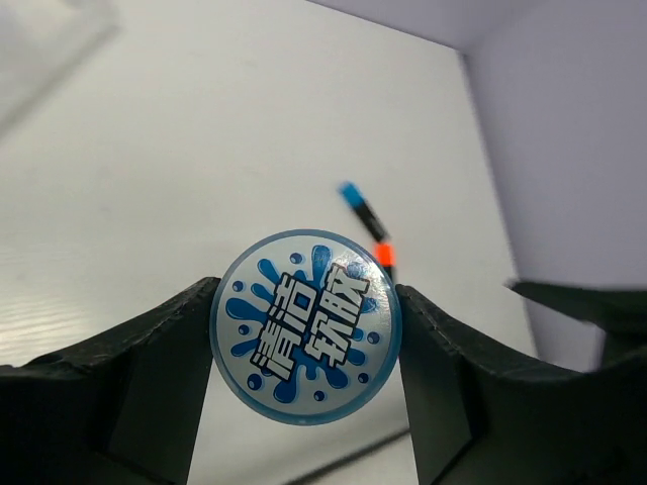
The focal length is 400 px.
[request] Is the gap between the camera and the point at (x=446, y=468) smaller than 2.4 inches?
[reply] No.
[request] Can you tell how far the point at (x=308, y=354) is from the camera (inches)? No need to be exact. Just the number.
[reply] 5
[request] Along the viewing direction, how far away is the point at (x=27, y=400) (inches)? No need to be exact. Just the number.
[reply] 2
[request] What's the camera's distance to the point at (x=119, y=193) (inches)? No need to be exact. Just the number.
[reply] 17
